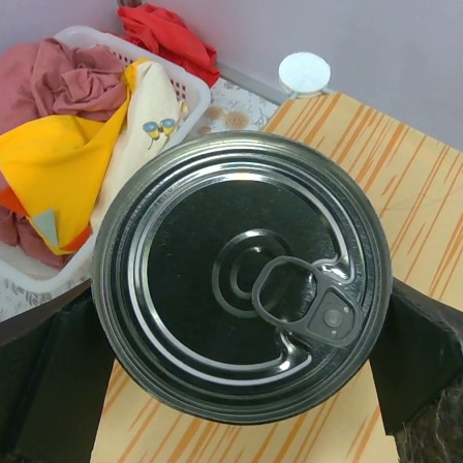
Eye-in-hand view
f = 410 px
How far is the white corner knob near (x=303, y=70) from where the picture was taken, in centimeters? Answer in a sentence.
From the lens, the white corner knob near (x=303, y=70) is about 27.8 cm away.
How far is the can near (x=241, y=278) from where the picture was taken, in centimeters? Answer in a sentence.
From the lens, the can near (x=241, y=278) is about 12.0 cm away.
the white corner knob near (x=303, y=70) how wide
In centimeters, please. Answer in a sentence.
The real-world width of the white corner knob near (x=303, y=70) is close to 3.5 cm.
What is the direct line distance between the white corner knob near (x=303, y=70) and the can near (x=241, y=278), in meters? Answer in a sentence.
Measured in 3D, the distance from the white corner knob near (x=303, y=70) to the can near (x=241, y=278) is 0.203 m.
